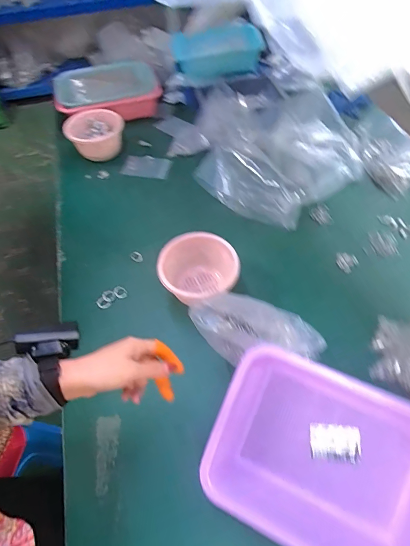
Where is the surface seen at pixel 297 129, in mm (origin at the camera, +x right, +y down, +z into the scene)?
(236, -366, 889)

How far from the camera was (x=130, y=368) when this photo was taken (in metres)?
0.42

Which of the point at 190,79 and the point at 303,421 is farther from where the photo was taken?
the point at 190,79

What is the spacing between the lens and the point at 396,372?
593 millimetres

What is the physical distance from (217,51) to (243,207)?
1.663 ft

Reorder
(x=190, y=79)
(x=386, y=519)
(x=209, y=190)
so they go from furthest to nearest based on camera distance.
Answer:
(x=190, y=79) > (x=209, y=190) > (x=386, y=519)

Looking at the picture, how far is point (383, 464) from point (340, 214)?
1.743ft

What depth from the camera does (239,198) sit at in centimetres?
84.5

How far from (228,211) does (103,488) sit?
2.060 ft

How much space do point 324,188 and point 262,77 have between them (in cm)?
46.9

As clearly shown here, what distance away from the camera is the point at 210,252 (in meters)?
0.73

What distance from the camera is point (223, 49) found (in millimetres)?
1004

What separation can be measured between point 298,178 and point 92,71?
0.72 m

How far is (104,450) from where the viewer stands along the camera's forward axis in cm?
55.8

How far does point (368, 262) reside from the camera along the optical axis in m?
0.76

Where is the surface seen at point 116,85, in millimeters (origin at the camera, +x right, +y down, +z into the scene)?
(-273, -581, 1079)

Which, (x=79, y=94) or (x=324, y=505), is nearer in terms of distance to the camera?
(x=324, y=505)

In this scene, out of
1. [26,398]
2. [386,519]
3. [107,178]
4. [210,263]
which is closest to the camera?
[26,398]

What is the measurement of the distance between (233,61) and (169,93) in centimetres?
21.4

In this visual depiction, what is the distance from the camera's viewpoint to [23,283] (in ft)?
5.23

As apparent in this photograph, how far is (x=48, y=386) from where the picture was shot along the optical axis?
39.3 cm

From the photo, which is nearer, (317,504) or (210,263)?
(317,504)

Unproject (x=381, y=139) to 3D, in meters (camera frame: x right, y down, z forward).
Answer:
(0.486, -0.367, 0.960)
